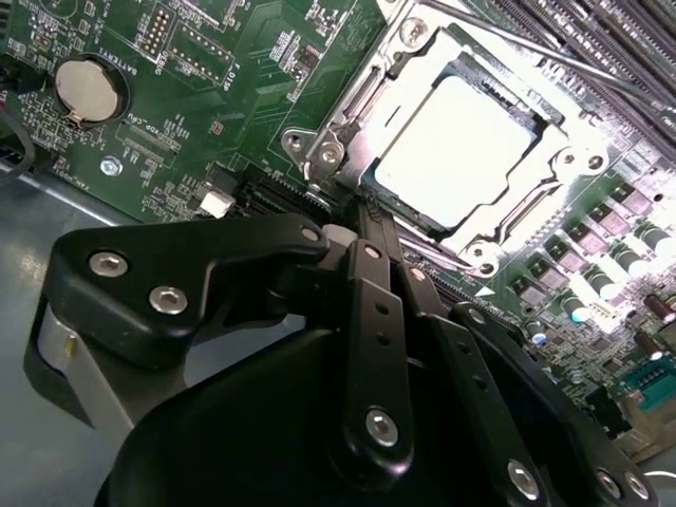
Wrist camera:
Input: Tell me the distance from the camera to the spot at pixel (398,331).
Output: 9.0 centimeters
Input: Camera distance of the spot at pixel (473,257)?
Output: 16.8 centimeters
Input: What's the range from the camera to the spot at pixel (668,126)?
Output: 14.3 centimeters
Input: Camera distance of the spot at pixel (124,29)?
Output: 13.4 centimeters
